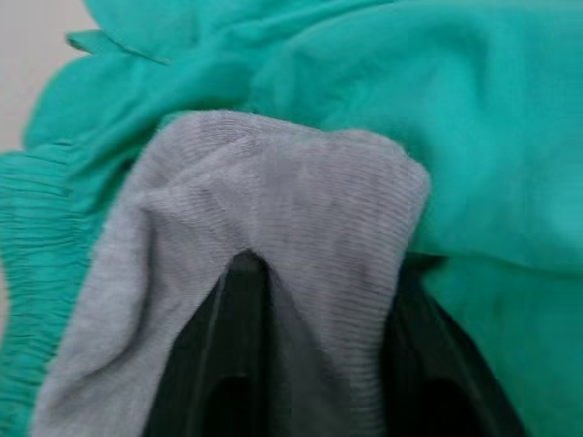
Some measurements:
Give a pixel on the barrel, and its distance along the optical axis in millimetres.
I can't tell, because I don't see any barrel.
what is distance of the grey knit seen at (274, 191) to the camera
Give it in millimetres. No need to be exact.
The grey knit seen at (274, 191) sits about 83 mm away.
